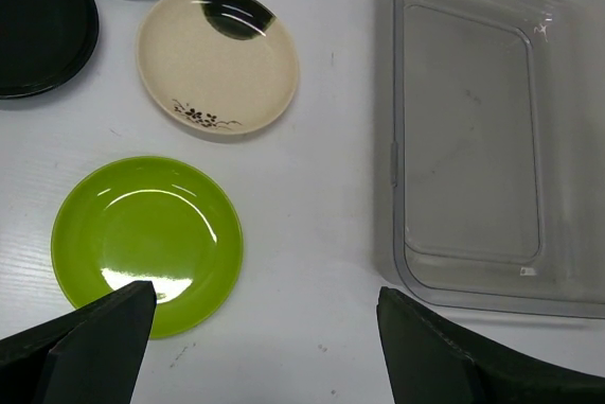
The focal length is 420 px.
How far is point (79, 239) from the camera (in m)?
0.335
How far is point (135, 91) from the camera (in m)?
0.371
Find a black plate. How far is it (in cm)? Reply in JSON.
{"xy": [12, 41], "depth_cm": 34.6}
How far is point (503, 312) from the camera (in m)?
0.439
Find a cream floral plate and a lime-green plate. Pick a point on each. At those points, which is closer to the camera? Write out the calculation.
Cream floral plate: pixel (217, 57), depth ≈ 39.6 cm
Lime-green plate: pixel (146, 218), depth ≈ 35.4 cm
Compare the depths: 35.4 < 39.6
Answer: lime-green plate
